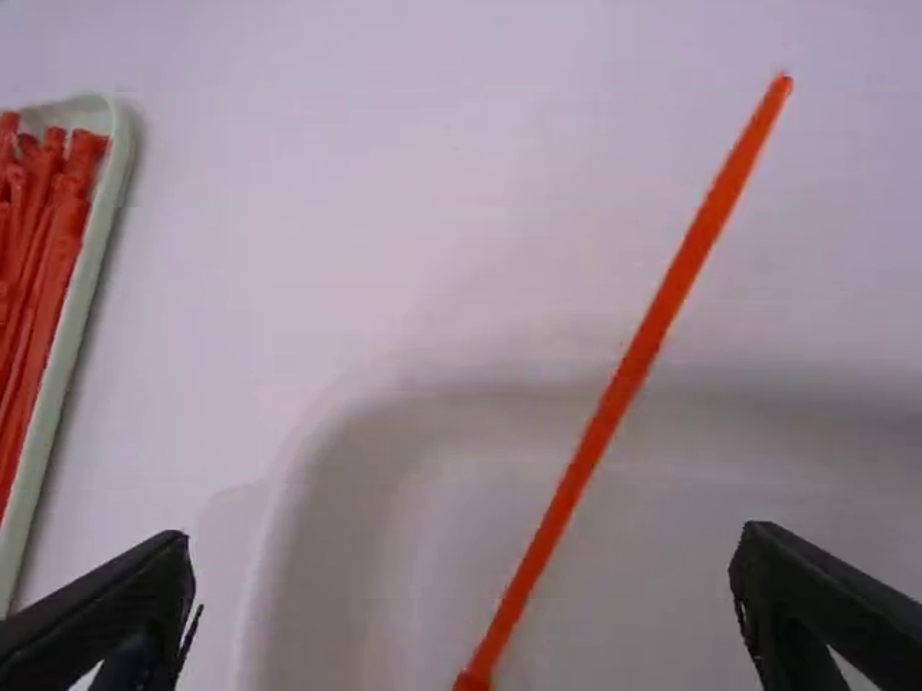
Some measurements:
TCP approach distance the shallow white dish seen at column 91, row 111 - 25cm
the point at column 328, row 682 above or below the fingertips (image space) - below
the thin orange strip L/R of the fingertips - right
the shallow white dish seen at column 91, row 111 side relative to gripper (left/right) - left
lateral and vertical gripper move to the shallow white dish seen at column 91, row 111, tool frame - left 20cm and up 6cm
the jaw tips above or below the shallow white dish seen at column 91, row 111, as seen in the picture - below
